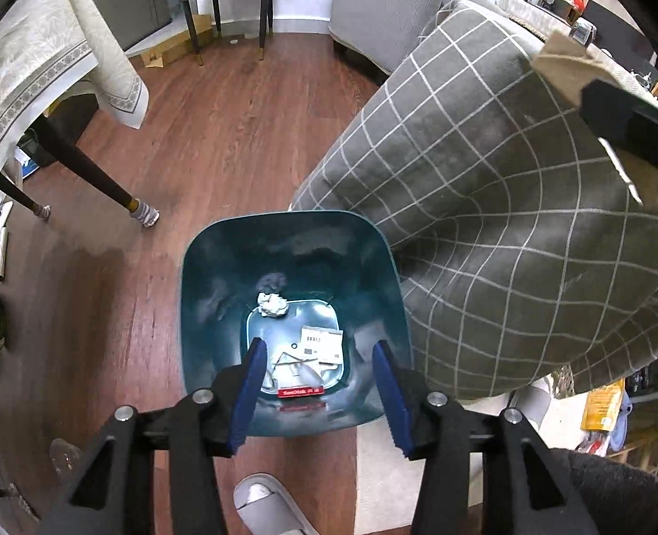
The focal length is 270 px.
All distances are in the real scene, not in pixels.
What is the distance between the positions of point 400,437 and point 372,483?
515mm

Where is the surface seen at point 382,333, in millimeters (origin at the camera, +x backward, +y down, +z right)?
(-329, 82, 67)

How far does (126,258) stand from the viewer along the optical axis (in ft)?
1.736

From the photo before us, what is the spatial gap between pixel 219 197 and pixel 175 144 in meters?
0.301

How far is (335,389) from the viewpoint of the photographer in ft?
1.525

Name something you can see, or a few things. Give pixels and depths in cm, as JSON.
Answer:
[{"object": "teal bin", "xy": [213, 302], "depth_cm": 34.2}, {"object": "crumpled paper ball", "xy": [272, 304], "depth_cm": 47.9}]

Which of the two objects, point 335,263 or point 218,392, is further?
point 335,263

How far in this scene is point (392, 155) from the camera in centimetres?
22.6

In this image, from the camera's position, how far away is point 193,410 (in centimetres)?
6.4

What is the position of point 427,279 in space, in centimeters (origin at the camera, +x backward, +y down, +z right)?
(-29.9, 1.3, 11.3)

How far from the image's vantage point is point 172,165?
2.126ft

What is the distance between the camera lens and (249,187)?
642 millimetres

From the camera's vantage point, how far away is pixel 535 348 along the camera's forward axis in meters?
0.161

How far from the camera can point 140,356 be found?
17.81 inches

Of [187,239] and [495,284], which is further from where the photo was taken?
[187,239]

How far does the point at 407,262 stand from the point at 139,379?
56.6 centimetres

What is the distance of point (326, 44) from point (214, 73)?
0.602 metres

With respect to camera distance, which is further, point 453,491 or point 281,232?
point 281,232
